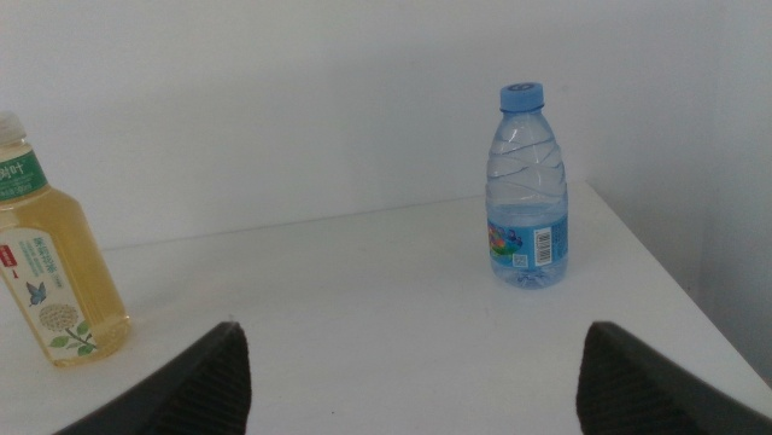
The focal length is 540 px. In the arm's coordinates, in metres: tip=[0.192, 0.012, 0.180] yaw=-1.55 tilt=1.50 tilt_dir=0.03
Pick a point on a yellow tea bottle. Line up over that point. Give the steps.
Yellow tea bottle: pixel (51, 277)
Where the gripper would land: below the picture
Offset right in the picture ≈ -0.284 m
Offset up in the picture ≈ 0.272 m
Picture right, in the arm's axes = (cos(yaw), sin(yaw)) = (cos(-1.55), sin(-1.55)) = (0.021, -1.000)
Picture up, in the arm's axes = (-sin(yaw), cos(yaw)) = (1.000, 0.021)
Move = offset right × picture right + offset up × picture up = -0.284 × (0.021, -1.000) + 0.272 × (1.000, 0.021) = (0.266, 0.290) m
Target = tip + move = (0.192, 0.012) + (0.266, 0.290) = (0.458, 0.302) m
Distance to move = √(0.266² + 0.290²) = 0.394 m
Lined up before the move (within 0.02 m)? 0.394 ≥ 0.02, so no
